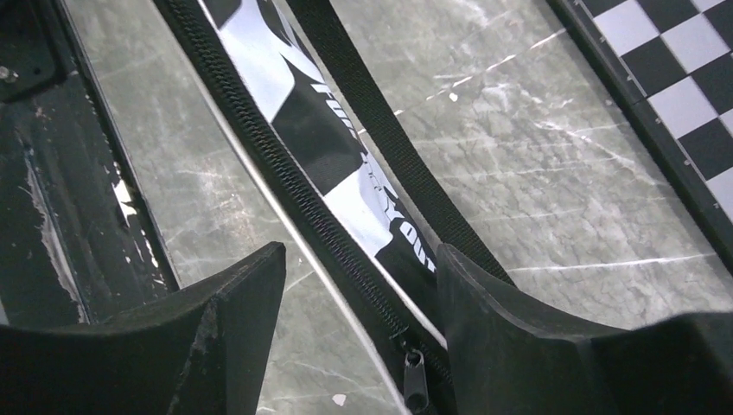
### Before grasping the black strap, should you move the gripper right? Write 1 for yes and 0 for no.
1

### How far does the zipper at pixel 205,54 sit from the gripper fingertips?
about 0.091 meters

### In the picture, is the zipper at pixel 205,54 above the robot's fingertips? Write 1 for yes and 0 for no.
1

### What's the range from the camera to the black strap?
about 0.266 meters

